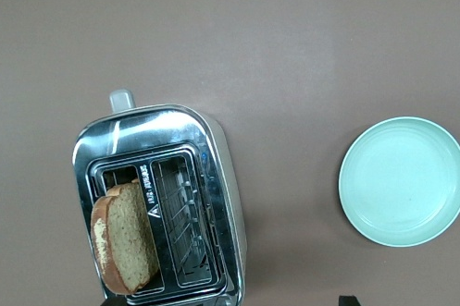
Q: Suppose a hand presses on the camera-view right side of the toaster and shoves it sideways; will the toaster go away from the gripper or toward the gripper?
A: away from the gripper
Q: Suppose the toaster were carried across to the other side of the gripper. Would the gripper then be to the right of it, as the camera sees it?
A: no
